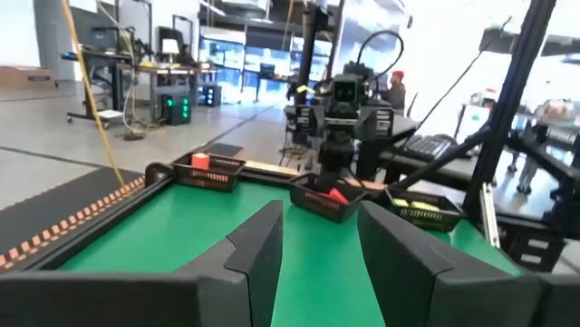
Work out which of the point at (273, 292) and the point at (188, 24) is closer to the camera.
Between the point at (188, 24) and the point at (273, 292), the nearer to the camera turns out to be the point at (273, 292).

Compute the depth of the point at (265, 43) in camera coordinates.
Relative to the camera, the point at (265, 43) sits at a depth of 5.326 m.

Has the point at (351, 74) got more than 1 m of space between it and the camera? Write 1 for yes and 0 for no.
0

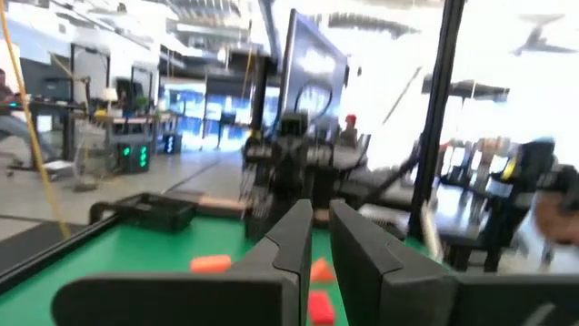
Work out which of the point at (529, 185) and the point at (226, 159) is closer to the camera.
Between the point at (226, 159) and the point at (529, 185), the nearer to the camera turns out to be the point at (529, 185).

Compute the depth of the point at (375, 289) in camera coordinates.
Relative to the camera, the point at (375, 289) sits at a depth of 0.062 m.

Has the point at (182, 111) got more than 8.4 m of space between it and the camera? Write 1 for yes and 0 for no.
0

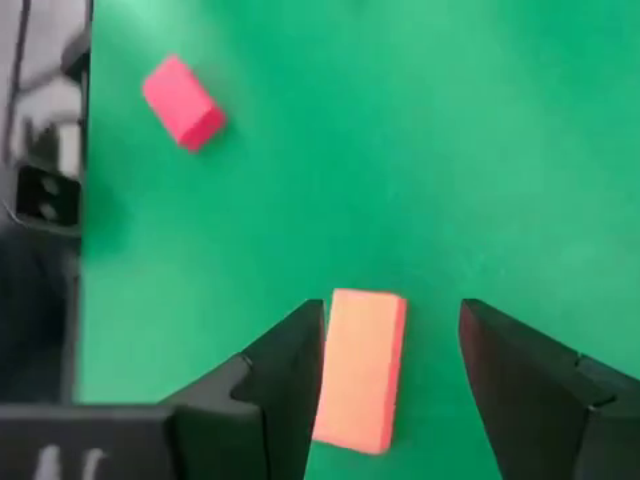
Work out which of the point at (356, 215) and the point at (362, 352) is closer to the camera.
Between the point at (362, 352) and the point at (356, 215), the nearer to the camera turns out to be the point at (362, 352).

Compute the depth of the point at (138, 243) in camera coordinates.
Relative to the camera, the point at (138, 243) sits at a depth of 0.277 m.

Has the point at (194, 210) got more than 0.5 m of space between it and the camera? Write 1 for yes and 0 for no.
0

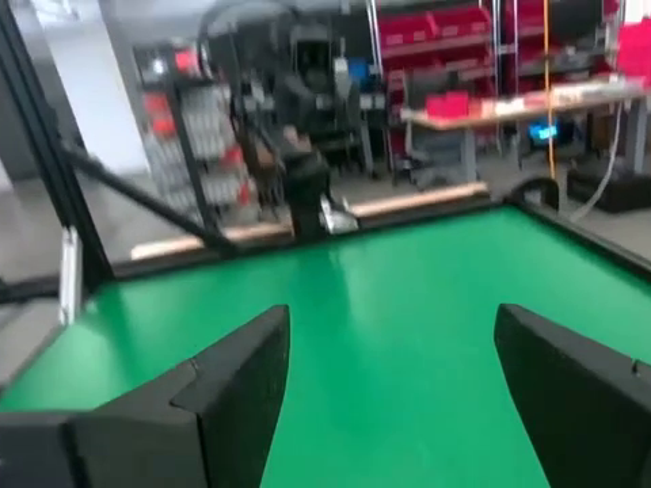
Work out which of the point at (400, 168) and the point at (472, 335) is closer to the camera.
Between the point at (472, 335) and the point at (400, 168), the nearer to the camera turns out to be the point at (472, 335).

Compute the depth of the point at (564, 160) in camera coordinates.
Relative to the camera, the point at (564, 160) sits at a depth of 3.546 m.

Has the point at (543, 163) got more than 2 m of space between it and the camera? Write 1 for yes and 0 for no.
1

